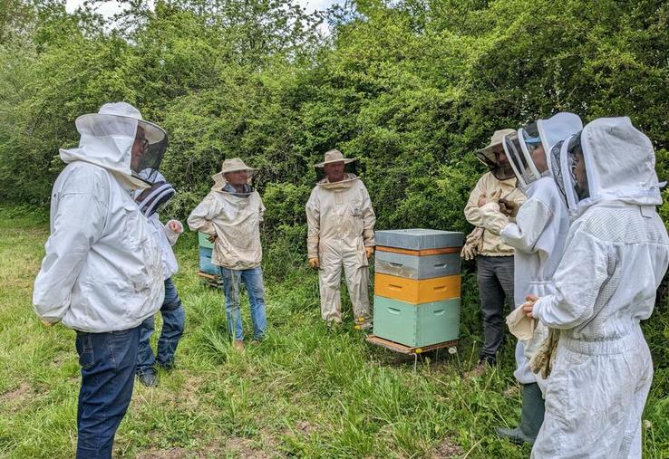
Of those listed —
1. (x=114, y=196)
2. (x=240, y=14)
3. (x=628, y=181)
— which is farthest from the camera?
(x=240, y=14)

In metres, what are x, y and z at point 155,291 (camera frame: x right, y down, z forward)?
(-0.97, 0.33, 2.74)

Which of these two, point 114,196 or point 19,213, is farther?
point 19,213

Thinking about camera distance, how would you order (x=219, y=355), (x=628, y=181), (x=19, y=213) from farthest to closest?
(x=19, y=213) → (x=219, y=355) → (x=628, y=181)

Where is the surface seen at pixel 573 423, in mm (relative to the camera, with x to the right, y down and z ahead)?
(996, 809, 2113)

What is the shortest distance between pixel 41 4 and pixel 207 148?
1079cm

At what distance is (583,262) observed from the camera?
80.2 inches

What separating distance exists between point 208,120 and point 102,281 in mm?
6776

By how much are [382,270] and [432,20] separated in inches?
163

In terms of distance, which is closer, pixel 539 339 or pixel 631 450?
pixel 631 450

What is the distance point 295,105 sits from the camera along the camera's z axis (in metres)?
8.04

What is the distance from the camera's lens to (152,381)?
14.2 ft

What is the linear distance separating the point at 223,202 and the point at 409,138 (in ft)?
6.83

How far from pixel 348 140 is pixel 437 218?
2236 mm

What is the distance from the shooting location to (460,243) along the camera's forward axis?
14.3 feet

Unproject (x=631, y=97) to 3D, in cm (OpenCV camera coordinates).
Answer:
(215, -96, 367)

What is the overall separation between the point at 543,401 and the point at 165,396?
9.27 ft

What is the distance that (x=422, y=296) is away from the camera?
13.7ft

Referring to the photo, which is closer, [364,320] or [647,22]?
[647,22]

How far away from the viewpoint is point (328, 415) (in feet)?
12.1

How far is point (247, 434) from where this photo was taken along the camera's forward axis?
11.8 feet

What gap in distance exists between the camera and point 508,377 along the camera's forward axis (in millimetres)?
3955

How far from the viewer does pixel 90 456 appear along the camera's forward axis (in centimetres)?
253
